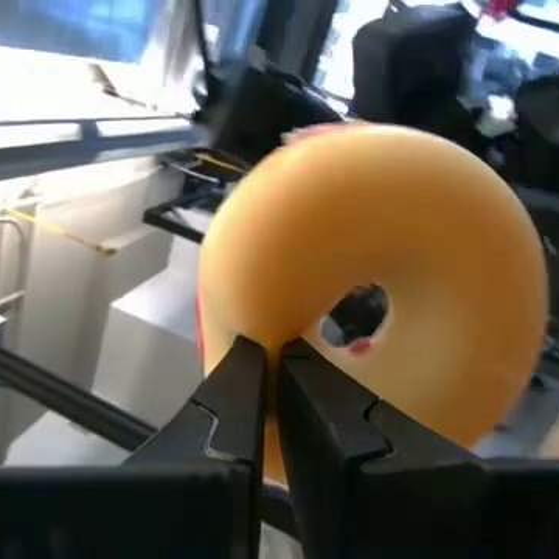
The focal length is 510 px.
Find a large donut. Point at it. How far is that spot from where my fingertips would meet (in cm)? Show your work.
Where the fingertips would meet: pixel (278, 363), depth ≈ 10.9 cm
Large donut: pixel (368, 207), depth ≈ 9.5 cm
Ahead = object depth - fingertip depth = 9.5 - 10.9 = -1.4 cm
Right of the fingertips ≈ 1.6 cm
Down from the fingertips ≈ -3.2 cm
Straight-line distance = √(ahead² + right² + down²) = √((-1.4)² + 1.6² + (-3.2)²) = 3.8 cm
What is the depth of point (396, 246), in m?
0.10
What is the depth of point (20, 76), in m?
2.81
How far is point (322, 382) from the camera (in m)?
0.08
